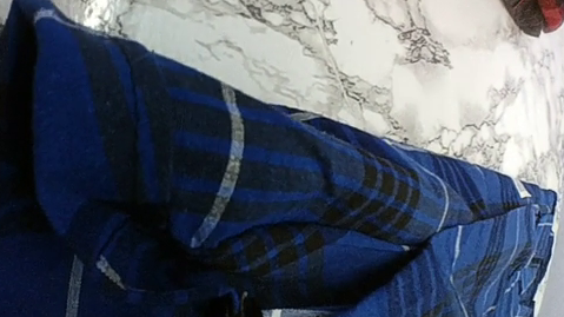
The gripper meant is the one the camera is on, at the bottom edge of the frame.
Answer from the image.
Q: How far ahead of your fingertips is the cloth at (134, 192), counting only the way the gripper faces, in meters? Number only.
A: 0.010
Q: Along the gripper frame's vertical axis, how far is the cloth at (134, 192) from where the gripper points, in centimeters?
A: up 3.2
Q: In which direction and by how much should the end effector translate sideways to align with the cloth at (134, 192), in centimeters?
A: left 2.4
